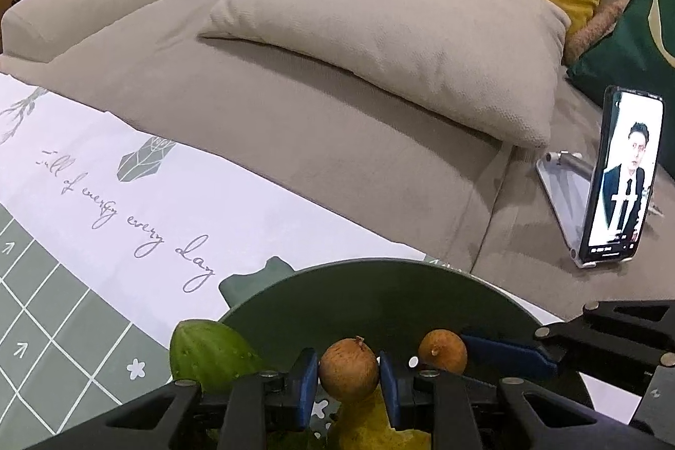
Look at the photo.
Question: If the green cucumber were picked up and set down at the green bowl located at 376,294, which way would it have moved across the image: left or right?
Answer: Right

Question: Which way sideways should the phone move so that it sits halfway across the photo horizontally?
Answer: Left

Question: Which direction on screen, down or up, brings the green bowl located at 376,294 to the yellow fruit located at 376,432?
Answer: Down

Question: The small brown round fruit located at 349,370 remains still. In the picture, must the phone travel down or up to get to it?
Answer: Down

